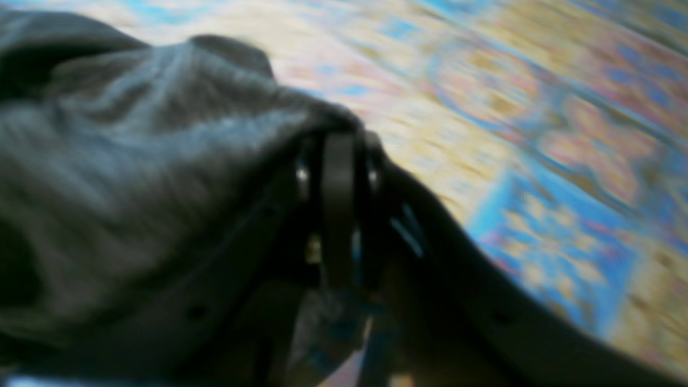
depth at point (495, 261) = 0.21m
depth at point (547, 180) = 0.24m
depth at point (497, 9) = 0.31m
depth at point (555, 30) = 0.30m
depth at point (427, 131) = 0.25m
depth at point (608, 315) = 0.20m
